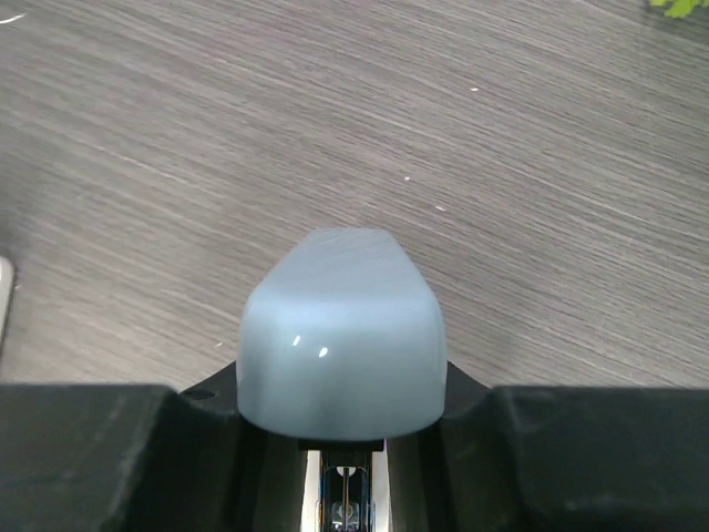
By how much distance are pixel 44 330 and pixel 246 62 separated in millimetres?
167

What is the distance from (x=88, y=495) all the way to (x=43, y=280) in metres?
0.228

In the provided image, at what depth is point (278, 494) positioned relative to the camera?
2.98 inches

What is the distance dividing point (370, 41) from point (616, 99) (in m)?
0.127

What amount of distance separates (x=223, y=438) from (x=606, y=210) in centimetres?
21.2

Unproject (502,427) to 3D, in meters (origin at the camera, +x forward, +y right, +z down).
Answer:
(0.037, 0.013, 0.014)

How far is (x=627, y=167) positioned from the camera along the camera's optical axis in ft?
0.684

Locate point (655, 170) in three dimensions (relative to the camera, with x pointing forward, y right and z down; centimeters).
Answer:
(20.8, 14.5, -4.6)

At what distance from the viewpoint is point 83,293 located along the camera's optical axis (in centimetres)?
21.0

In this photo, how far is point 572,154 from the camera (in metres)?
0.210

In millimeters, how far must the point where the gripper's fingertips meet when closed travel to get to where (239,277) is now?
80

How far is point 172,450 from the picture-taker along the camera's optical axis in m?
0.040

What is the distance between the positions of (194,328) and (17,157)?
131 mm

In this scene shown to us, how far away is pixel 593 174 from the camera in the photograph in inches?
8.22

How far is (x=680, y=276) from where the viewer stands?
0.200 m

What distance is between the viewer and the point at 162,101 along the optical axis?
22.3cm

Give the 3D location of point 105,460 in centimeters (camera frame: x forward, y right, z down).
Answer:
(3.1, -1.8, 1.4)

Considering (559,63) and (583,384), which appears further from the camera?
(559,63)

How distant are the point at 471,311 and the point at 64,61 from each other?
24.7 cm

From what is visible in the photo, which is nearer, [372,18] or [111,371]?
[111,371]

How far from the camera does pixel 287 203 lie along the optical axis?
21.3cm

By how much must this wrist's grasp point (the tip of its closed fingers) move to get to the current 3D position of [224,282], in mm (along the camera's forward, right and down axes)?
(59, -61, -10)

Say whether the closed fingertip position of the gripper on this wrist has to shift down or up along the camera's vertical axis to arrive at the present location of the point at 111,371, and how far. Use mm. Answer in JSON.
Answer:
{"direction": "down", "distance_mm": 33}

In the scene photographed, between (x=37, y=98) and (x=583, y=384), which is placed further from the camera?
(x=37, y=98)

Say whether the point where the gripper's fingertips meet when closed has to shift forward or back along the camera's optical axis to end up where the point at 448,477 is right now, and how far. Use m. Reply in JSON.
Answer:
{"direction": "back", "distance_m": 0.094}
